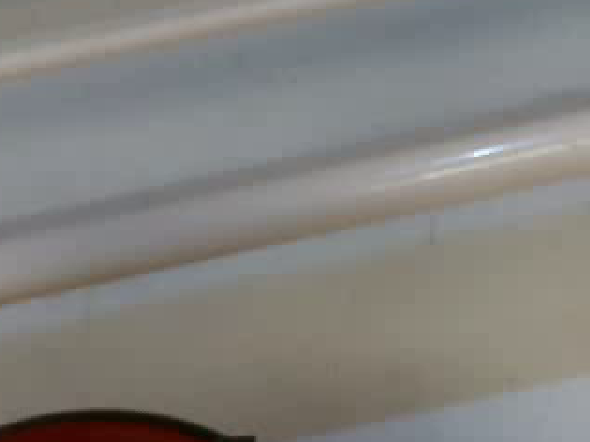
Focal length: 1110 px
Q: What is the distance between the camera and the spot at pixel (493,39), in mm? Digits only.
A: 430
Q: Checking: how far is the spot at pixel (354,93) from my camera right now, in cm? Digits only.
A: 42.3
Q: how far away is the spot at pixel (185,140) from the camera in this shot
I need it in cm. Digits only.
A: 41.9
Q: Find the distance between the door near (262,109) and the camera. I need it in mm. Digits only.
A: 423
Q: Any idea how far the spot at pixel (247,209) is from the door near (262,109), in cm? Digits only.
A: 17.2
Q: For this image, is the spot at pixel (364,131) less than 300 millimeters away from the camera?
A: no
